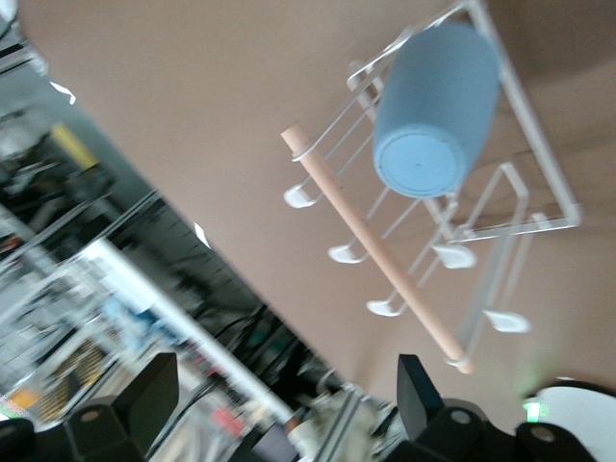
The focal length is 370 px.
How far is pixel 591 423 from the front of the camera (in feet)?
1.610

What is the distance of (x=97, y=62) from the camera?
2.008ft

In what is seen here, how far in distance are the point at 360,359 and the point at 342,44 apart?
2.384ft

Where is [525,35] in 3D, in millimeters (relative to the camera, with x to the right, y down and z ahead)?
(161, -150, 277)

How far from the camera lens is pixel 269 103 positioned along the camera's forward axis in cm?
47.1

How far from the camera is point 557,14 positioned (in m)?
0.260

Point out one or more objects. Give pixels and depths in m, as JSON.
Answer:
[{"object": "cup holder", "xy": [500, 207], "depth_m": 0.393}]

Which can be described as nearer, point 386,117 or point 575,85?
point 386,117

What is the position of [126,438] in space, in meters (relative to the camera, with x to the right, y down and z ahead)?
(-0.045, 0.049, 0.090)

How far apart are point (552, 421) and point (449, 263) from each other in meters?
0.445

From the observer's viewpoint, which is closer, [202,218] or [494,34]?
[494,34]

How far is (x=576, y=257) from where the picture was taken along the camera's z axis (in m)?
0.385

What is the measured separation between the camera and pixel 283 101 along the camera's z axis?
17.95 inches

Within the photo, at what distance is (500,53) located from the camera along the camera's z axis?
0.962 feet

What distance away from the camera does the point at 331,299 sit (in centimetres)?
75.7

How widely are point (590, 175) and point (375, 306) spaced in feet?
0.725

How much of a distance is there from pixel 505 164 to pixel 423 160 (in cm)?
20.0

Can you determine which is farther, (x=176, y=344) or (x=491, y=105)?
(x=176, y=344)
